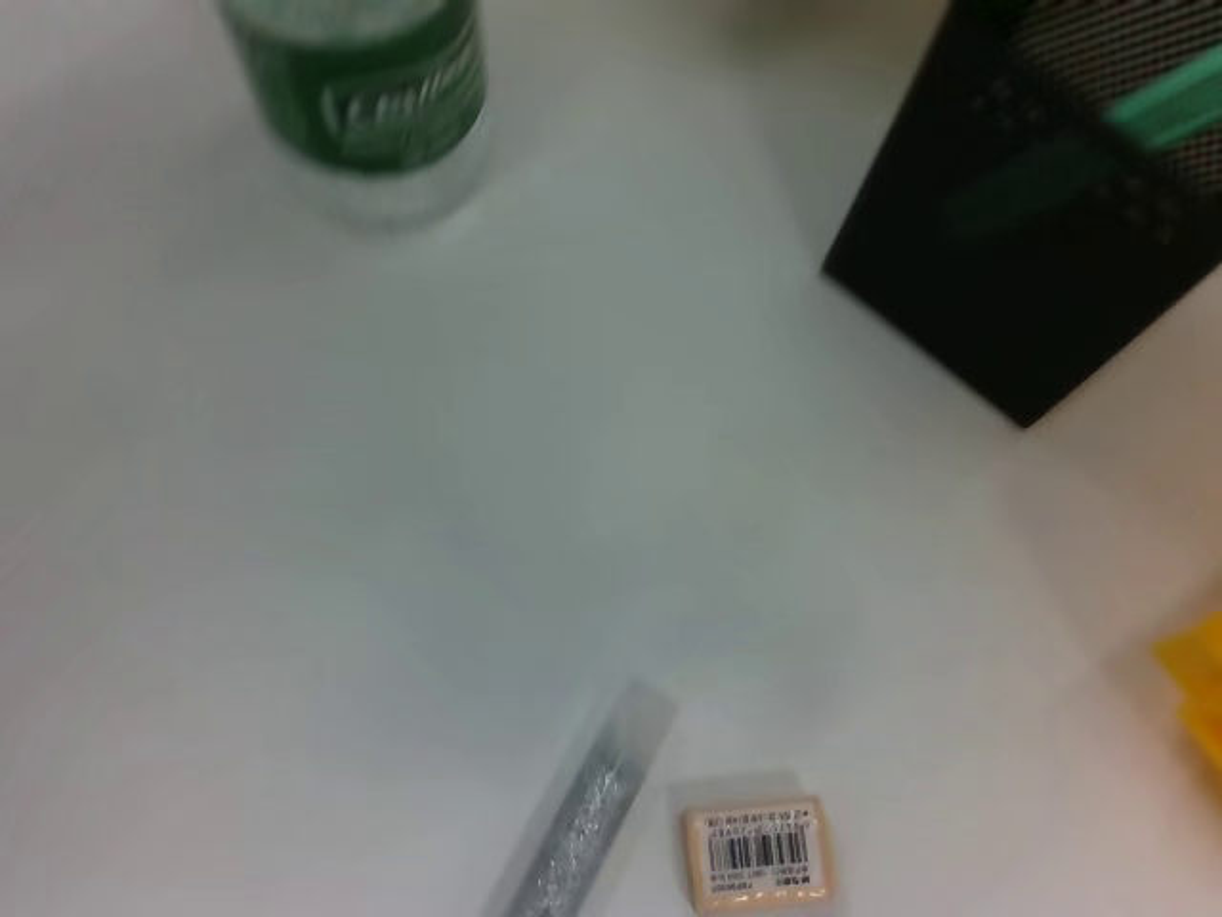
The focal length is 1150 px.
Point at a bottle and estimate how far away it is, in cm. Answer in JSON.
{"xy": [373, 96], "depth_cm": 25.7}
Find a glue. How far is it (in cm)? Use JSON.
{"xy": [573, 841], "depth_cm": 26.6}
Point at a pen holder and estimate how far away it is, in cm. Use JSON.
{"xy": [1032, 249], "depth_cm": 25.3}
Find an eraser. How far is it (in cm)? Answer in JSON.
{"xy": [760, 851], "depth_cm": 25.7}
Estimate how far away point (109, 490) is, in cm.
28.6
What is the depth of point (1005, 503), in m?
0.302
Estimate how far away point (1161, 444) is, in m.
0.310
